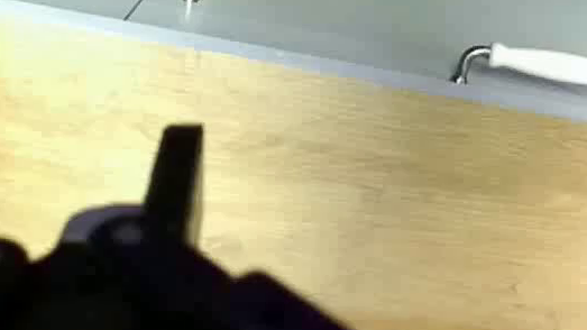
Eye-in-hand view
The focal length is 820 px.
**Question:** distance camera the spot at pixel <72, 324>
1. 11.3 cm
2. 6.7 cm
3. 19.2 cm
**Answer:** 1

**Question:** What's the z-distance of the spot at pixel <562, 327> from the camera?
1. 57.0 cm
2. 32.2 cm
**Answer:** 2

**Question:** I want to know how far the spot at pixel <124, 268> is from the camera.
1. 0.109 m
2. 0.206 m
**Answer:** 1

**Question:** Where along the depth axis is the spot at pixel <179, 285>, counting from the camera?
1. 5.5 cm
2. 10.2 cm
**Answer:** 2

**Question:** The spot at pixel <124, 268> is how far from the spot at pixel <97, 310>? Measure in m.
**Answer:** 0.009 m

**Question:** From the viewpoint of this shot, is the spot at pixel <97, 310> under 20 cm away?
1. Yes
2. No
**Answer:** 1

